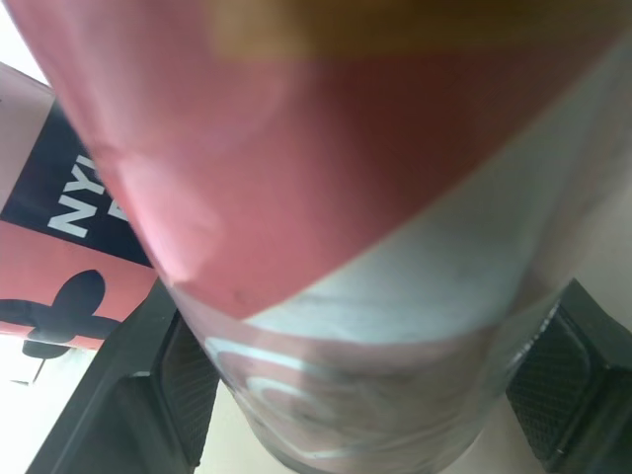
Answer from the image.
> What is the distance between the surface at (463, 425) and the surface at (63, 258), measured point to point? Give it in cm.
About 10.2 cm
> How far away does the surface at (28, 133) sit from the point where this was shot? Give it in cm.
About 10.0 cm
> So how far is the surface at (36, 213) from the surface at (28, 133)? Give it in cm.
About 2.2 cm
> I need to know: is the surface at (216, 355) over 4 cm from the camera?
Yes
